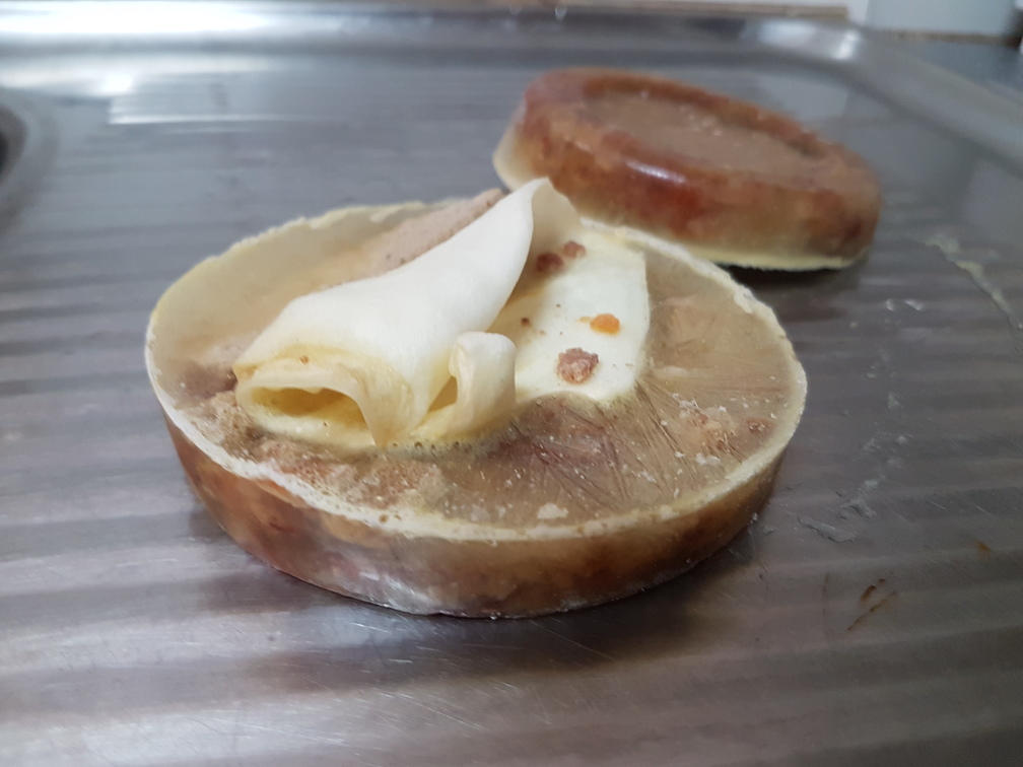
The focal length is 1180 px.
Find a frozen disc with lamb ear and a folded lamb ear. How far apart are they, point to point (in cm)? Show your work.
Frozen disc with lamb ear: pixel (474, 405), depth: about 19.7 cm
Folded lamb ear: pixel (394, 330), depth: about 20.2 cm
Offset in the image plane: about 1.9 cm
Depth offset = 20.2 - 19.7 = 0.5 cm
Straight-line distance = sqrt(offset in the image plane^2 + depth offset^2) = sqrt(1.9^2 + 0.5^2) = 2.0 cm
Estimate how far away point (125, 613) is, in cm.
20.7
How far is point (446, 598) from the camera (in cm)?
20.0
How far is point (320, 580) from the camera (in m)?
0.21
